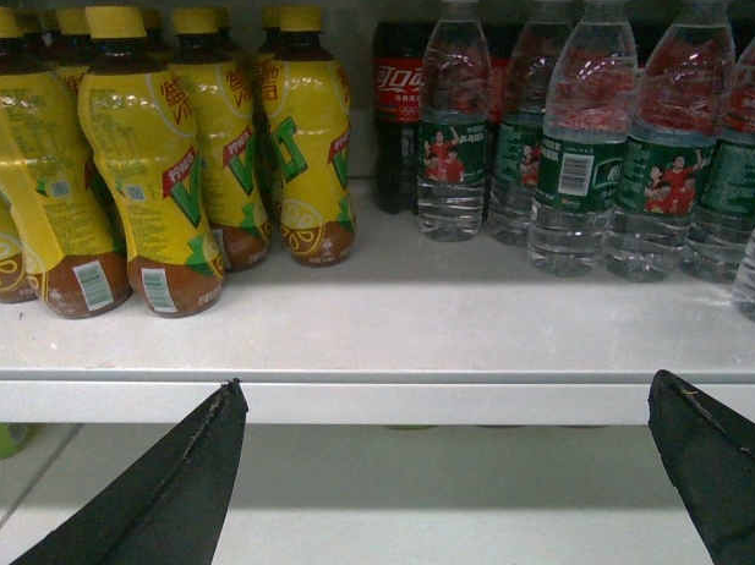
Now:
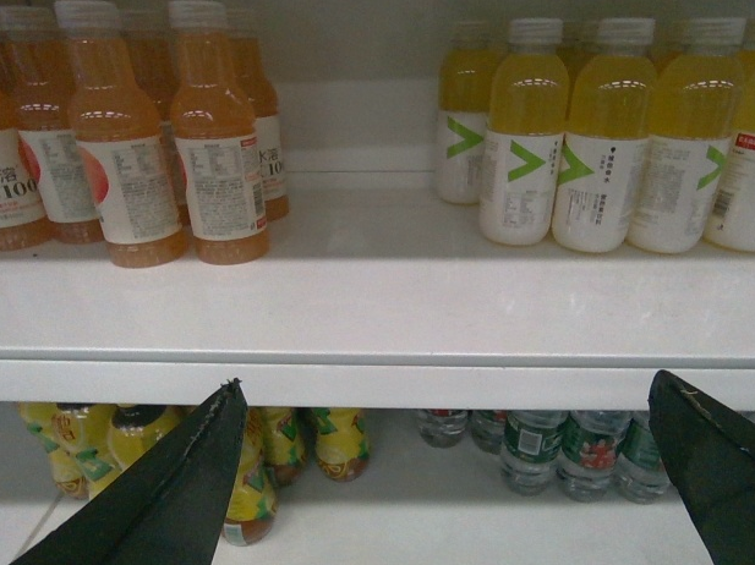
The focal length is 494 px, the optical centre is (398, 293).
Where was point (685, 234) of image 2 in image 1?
out of view
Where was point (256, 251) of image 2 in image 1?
out of view
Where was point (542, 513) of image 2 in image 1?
[590, 291]
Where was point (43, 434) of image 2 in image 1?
out of view
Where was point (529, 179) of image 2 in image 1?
out of view
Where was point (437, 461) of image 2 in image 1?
[444, 253]
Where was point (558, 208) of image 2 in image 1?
out of view
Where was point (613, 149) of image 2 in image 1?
out of view
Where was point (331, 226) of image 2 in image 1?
out of view
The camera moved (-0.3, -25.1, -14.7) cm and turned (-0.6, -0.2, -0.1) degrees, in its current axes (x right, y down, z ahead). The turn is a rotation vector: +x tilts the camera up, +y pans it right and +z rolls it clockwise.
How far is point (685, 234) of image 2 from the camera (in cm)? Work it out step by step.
Same point in image 1: out of view, so can't triangulate
Estimated depth ≈ 41.3 cm
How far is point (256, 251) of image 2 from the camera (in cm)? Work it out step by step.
Same point in image 1: out of view, so can't triangulate
Estimated depth ≈ 42.2 cm
